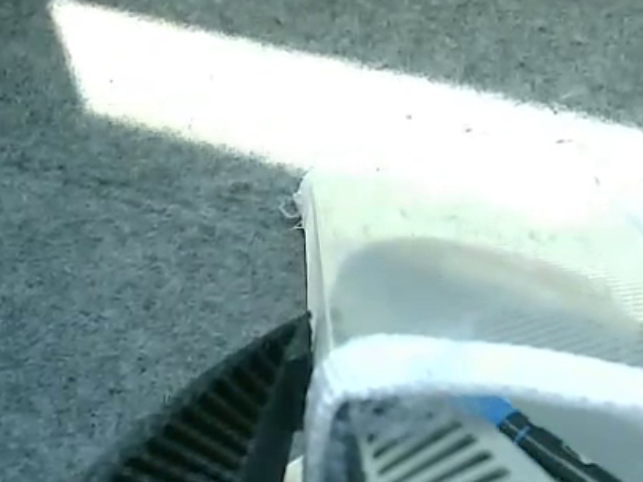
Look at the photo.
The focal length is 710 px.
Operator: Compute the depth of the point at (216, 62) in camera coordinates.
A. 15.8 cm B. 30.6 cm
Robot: B
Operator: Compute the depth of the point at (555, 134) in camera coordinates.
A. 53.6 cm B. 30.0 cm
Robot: B
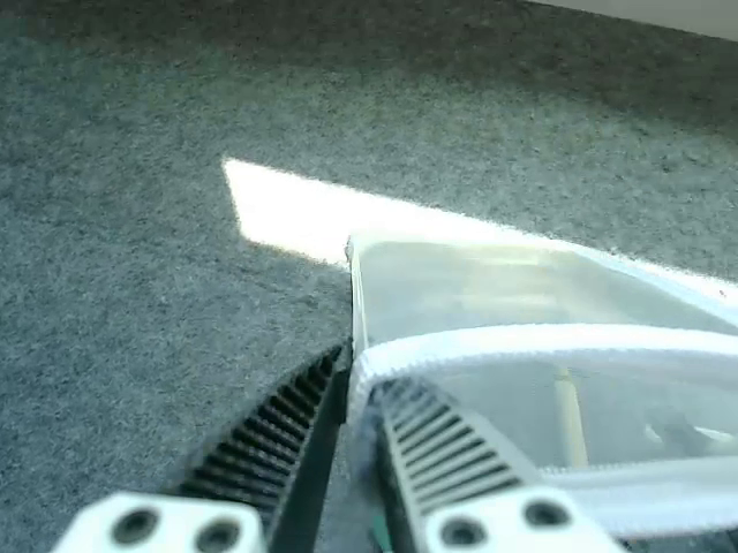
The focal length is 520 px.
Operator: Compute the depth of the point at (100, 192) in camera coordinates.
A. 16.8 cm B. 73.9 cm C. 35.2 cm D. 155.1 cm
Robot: C
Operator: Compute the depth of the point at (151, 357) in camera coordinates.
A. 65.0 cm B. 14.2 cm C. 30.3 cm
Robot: C
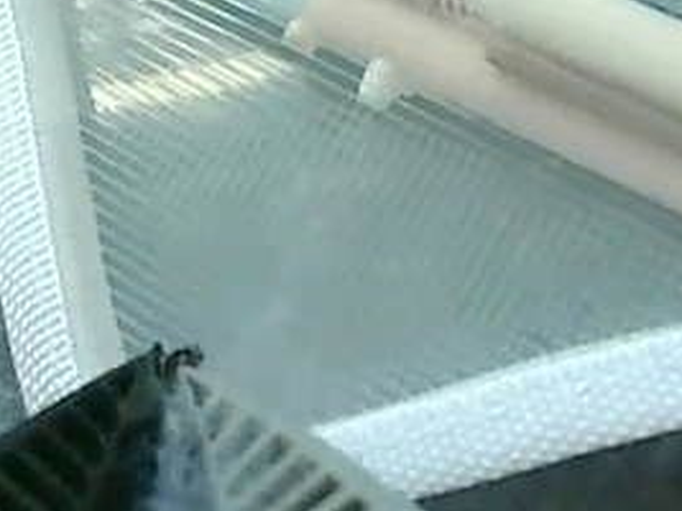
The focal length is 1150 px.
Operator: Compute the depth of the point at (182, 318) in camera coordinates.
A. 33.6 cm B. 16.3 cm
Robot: B
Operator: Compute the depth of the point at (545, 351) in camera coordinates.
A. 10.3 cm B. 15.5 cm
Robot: B
